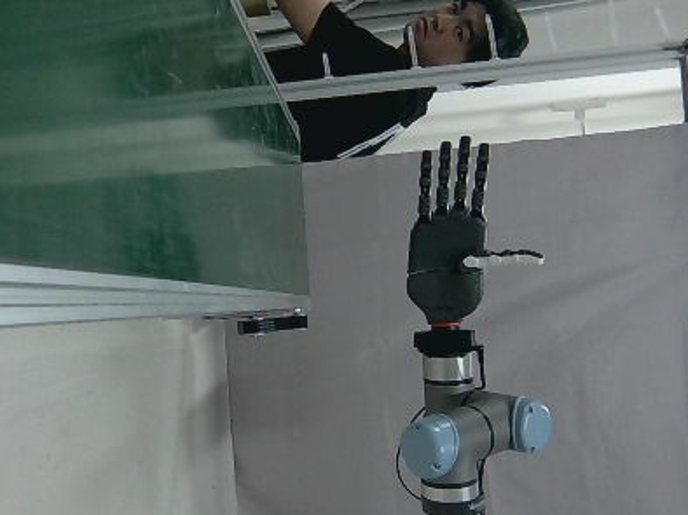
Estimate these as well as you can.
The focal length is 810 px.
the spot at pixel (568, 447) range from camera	59.6 in
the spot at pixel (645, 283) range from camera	61.0 in
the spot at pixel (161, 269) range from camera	15.9 in
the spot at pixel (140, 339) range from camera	40.0 in
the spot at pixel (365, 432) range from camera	60.3 in
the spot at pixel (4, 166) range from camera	9.1 in
